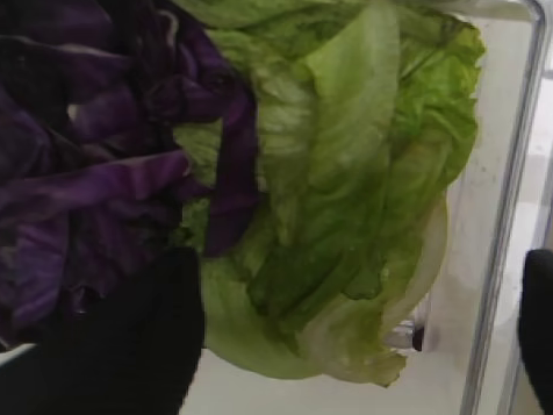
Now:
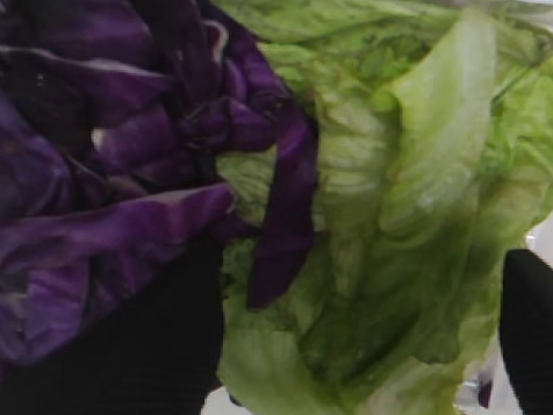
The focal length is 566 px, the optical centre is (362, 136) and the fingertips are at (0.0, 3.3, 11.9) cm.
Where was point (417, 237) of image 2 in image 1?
[339, 190]
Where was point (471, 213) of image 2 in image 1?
[383, 169]
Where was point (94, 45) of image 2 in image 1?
[65, 32]
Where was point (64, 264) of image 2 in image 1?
[46, 218]
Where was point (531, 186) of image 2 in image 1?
[433, 145]
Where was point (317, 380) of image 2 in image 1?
[261, 315]
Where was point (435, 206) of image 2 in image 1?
[352, 163]
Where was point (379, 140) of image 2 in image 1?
[306, 108]
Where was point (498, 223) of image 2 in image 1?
[407, 177]
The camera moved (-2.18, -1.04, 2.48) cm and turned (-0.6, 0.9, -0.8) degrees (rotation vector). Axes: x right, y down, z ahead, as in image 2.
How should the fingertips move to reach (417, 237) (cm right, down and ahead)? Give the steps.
Match in image 1: (339, 190)
Lens distortion: small
Without the rotation = (339, 190) rotated by (0.6, -0.9, 0.8) degrees = (329, 184)
Parallax in x = 329 − 417 = -88 px
Pixels from centre = 329 − 362 = -33 px
Depth = (focal length × move right − pixels from centre × move ahead) ÷ parallax = (566 × (-2.18) − (-33) × 2.48) ÷ (-88) = (-1233.88 − (-81.84)) ÷ (-88) = -1152.04 ÷ (-88) = 13.1 cm
Right of the camera = (x − centre x) × depth ÷ focal length = (417 − 362) × 13.1 ÷ 566 = 1.3 cm
Down from the camera = (y − centre y) × depth ÷ focal length = (237 − 136) × 13.1 ÷ 566 = 2.3 cm
Offset = (right, down, depth) − fingertips = (1.3, 2.3, 13.1) − (0.0, 3.3, 11.9) = (1.3, -1.0, 1.2) cm
Would closing now pinch that exact spot? maybe
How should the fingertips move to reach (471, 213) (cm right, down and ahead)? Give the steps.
Match in image 1: (383, 169)
Lens distortion: small
Without the rotation = (383, 169) rotated by (0.6, -0.9, 0.8) degrees = (374, 163)
Parallax in x = 374 − 471 = -97 px
Pixels from centre = 374 − 362 = 12 px
Depth = (focal length × move right − pixels from centre × move ahead) ÷ parallax = (566 × (-2.18) − 12 × 2.48) ÷ (-97) = (-1233.88 − 29.76) ÷ (-97) = -1263.64 ÷ (-97) = 13.0 cm
Right of the camera = (x − centre x) × depth ÷ focal length = (471 − 362) × 13.0 ÷ 566 = 2.5 cm
Down from the camera = (y − centre y) × depth ÷ focal length = (213 − 136) × 13.0 ÷ 566 = 1.8 cm
Offset = (right, down, depth) − fingertips = (2.5, 1.8, 13.0) − (0.0, 3.3, 11.9) = (2.5, -1.5, 1.1) cm
Would closing now pinch that exact spot? no
